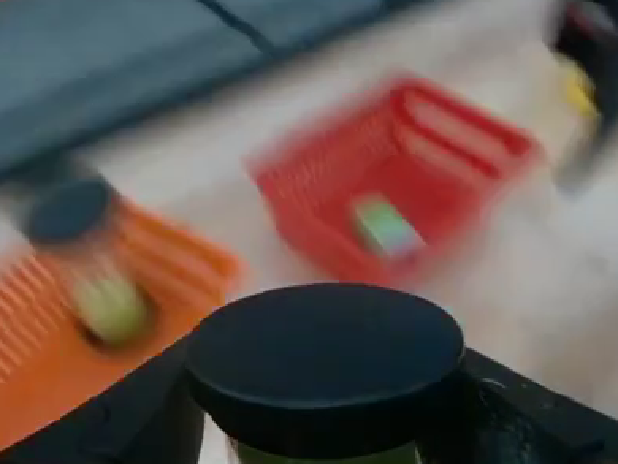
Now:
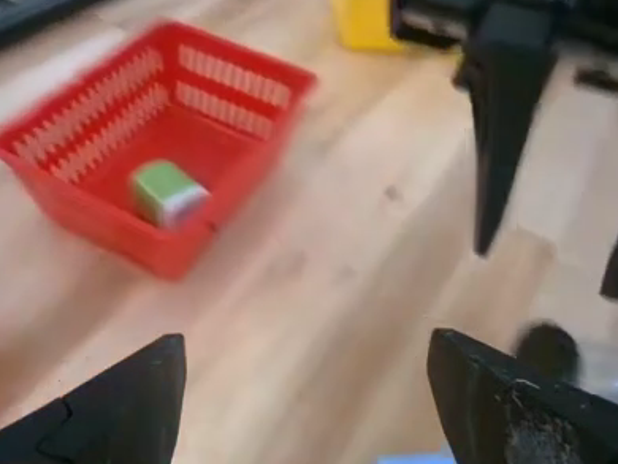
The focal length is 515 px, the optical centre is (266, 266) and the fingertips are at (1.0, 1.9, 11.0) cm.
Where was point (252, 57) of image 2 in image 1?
[482, 120]
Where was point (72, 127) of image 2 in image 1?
[315, 164]
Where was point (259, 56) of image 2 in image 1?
[489, 119]
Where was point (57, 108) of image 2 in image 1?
[308, 148]
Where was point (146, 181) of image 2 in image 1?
[365, 215]
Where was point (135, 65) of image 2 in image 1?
[374, 116]
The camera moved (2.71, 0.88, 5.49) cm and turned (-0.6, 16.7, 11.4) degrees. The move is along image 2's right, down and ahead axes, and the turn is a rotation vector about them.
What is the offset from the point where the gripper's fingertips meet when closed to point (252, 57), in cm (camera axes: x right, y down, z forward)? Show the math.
Match in image 1: (482, 120)
Lens distortion: small
With the camera's turn undone = (482, 120) rotated by (0.6, -16.7, -11.4) degrees = (291, 101)
Parallax in y = 101 - 57 = 44 px
Pixels from centre = 101 - 266 = -165 px
Depth = (focal length * move down - pixels from centre * move ahead) / parallax = (515 * 0.88 - (-165) * 5.49) / 44 = (453.2 - (-905.85)) / 44 = 1359.05 / 44 = 30.9 cm
Right of the camera = (x - centre x) * depth / focal length = (252 - 266) * 30.9 / 515 = -0.8 cm
Down from the camera = (y - centre y) * depth / focal length = (57 - 266) * 30.9 / 515 = -12.5 cm
Offset = (right, down, depth) - fingertips = (-0.8, -12.5, 30.9) - (1.0, 1.9, 11.0) = (-1.8, -14.4, 19.9) cm
Between the fingers? no
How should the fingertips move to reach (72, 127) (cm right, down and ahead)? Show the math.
Match in image 1: (315, 164)
Lens distortion: small
With the camera's turn undone = (315, 164) rotated by (0.6, -16.7, -11.4) degrees = (142, 164)
Parallax in x = 142 - 72 = 70 px
Pixels from centre = 142 - 266 = -124 px
Depth = (focal length * move right - pixels from centre * move ahead) / parallax = (515 * 2.71 - (-124) * 5.49) / 70 = (1395.65 - (-680.76)) / 70 = 2076.41 / 70 = 29.7 cm
Right of the camera = (x - centre x) * depth / focal length = (72 - 266) * 29.7 / 515 = -11.2 cm
Down from the camera = (y - centre y) * depth / focal length = (127 - 266) * 29.7 / 515 = -8.0 cm
Offset = (right, down, depth) - fingertips = (-11.2, -8.0, 29.7) - (1.0, 1.9, 11.0) = (-12.2, -9.9, 18.7) cm
Between the fingers? no
